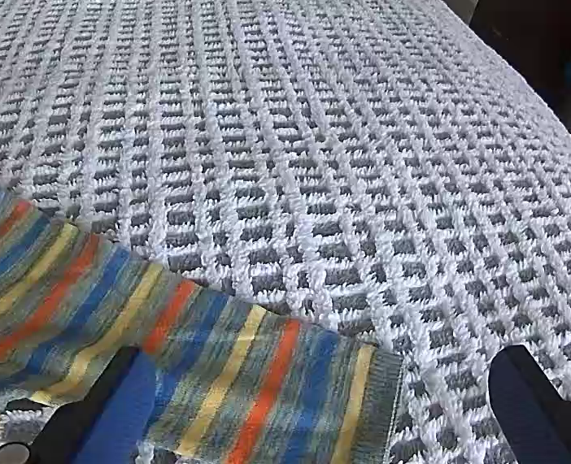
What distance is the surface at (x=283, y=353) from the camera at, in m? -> approximately 0.320 m
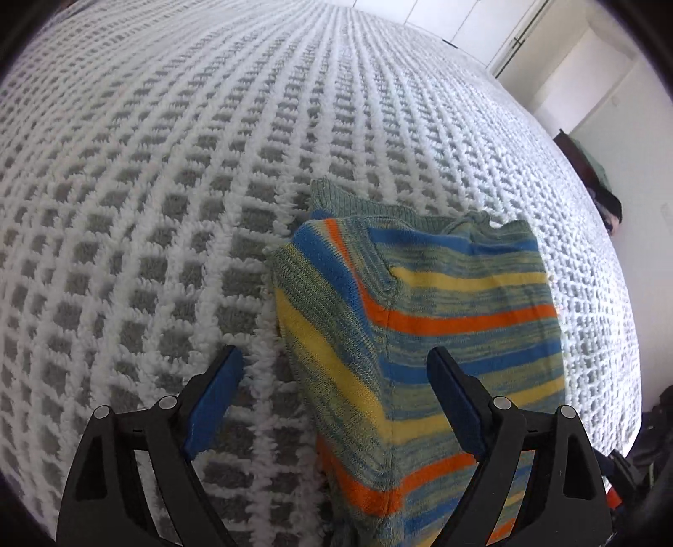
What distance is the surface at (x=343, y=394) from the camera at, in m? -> approximately 0.091 m
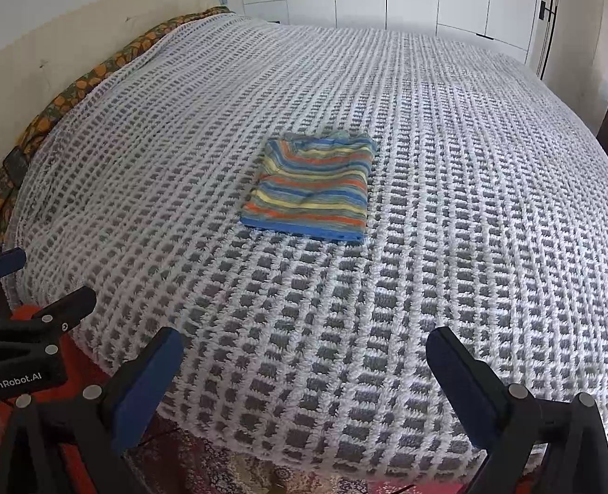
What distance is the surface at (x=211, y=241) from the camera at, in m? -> approximately 0.433 m
